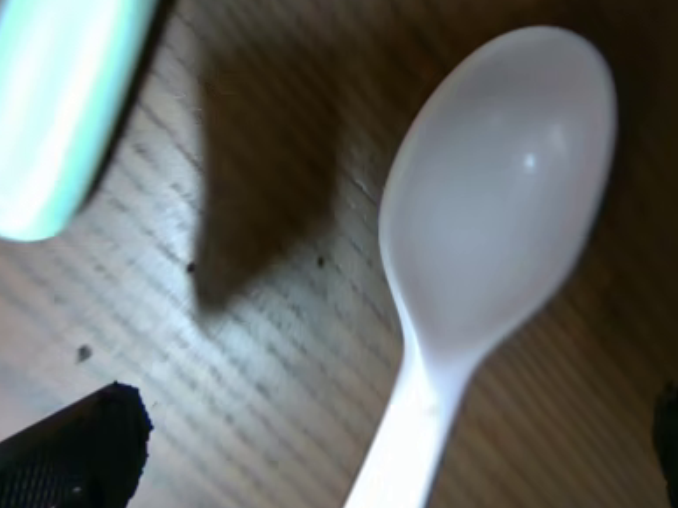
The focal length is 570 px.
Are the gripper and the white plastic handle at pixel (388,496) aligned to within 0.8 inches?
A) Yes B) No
B
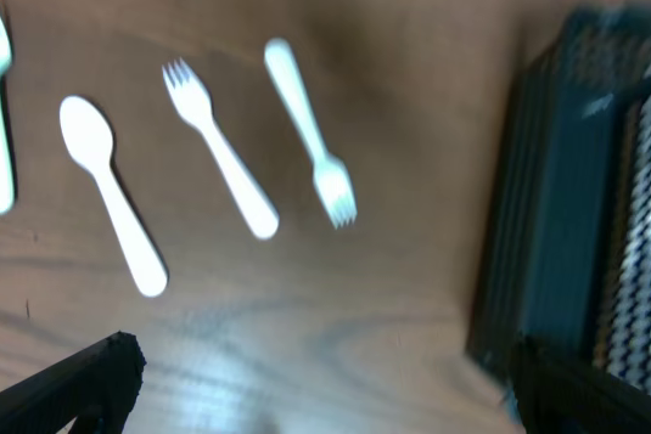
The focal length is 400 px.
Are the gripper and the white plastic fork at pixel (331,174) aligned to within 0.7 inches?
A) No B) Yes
A
